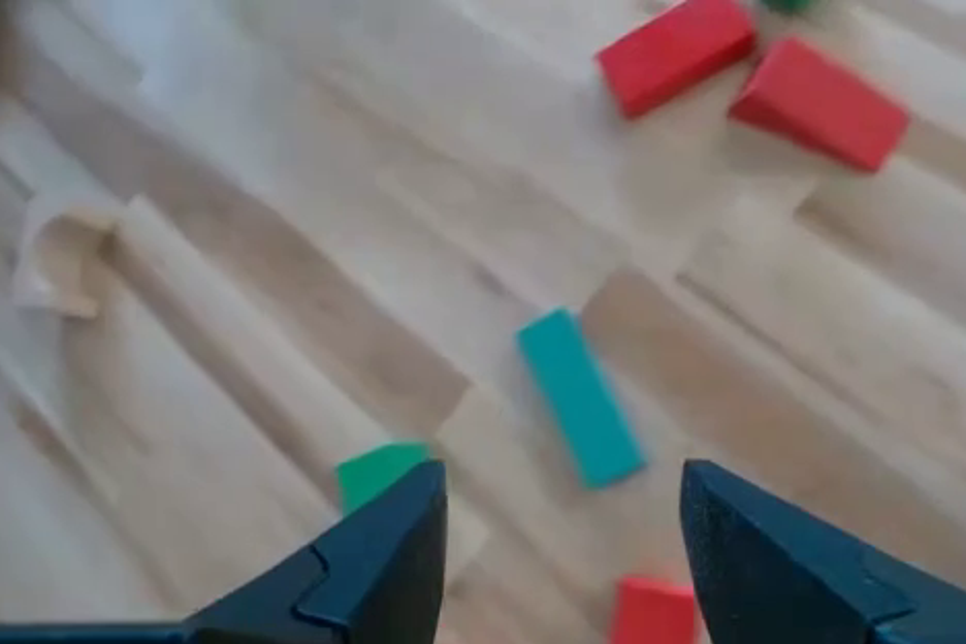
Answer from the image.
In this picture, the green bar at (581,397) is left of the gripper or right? From what I can see, right.
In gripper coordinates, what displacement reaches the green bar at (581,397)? Move the gripper 1.9 cm right, 5.0 cm down and 15.8 cm forward.
